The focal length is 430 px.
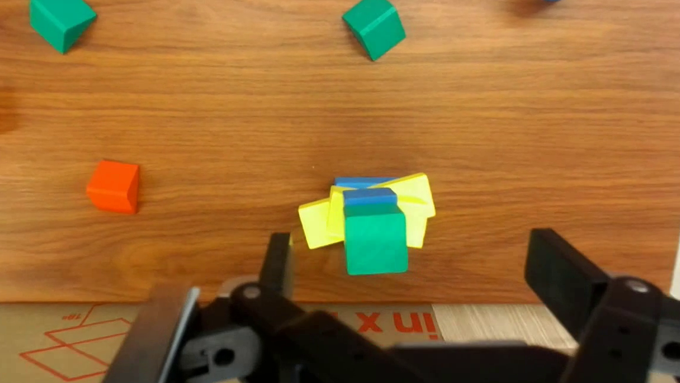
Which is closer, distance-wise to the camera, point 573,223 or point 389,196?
point 389,196

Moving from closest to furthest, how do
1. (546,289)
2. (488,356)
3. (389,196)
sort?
1. (488,356)
2. (546,289)
3. (389,196)

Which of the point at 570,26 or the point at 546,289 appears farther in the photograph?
the point at 570,26

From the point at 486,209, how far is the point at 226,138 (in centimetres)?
21.3

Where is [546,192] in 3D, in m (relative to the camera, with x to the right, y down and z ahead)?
(0.165, 0.001, 0.349)

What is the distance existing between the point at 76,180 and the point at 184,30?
14.5 centimetres

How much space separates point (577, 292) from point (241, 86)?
0.881 ft

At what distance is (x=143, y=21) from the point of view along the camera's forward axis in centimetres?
31.6

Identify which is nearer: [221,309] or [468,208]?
[221,309]

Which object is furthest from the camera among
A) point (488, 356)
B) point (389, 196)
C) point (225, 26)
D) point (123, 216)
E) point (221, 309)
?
point (123, 216)

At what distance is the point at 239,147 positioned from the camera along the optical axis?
1.103ft

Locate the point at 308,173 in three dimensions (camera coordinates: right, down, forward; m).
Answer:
(-0.025, -0.014, 0.342)

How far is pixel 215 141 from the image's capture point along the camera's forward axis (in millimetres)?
335

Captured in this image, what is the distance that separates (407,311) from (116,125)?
10.73 inches

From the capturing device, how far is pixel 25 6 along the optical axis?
0.312 metres

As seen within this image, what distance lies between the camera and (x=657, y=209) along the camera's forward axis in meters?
0.354

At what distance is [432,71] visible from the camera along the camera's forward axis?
327 mm

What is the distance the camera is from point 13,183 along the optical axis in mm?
339

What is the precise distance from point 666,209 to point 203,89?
38.0cm

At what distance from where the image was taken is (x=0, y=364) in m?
0.312

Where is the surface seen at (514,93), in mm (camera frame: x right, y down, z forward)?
(132, -74, 332)

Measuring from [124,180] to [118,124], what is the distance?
0.142 feet

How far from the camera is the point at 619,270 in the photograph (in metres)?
0.365
